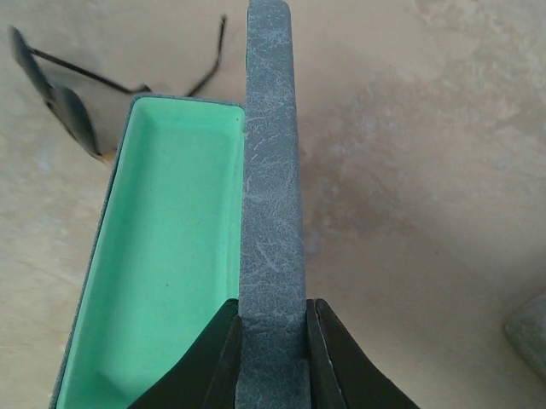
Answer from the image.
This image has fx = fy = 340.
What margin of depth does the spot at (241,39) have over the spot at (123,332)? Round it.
~6 in.

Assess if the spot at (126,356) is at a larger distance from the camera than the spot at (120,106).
No.

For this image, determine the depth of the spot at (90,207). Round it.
~10 in.

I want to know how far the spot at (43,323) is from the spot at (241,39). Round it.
~10 in.

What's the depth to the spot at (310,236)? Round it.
~9 in.

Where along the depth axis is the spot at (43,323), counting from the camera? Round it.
~9 in.

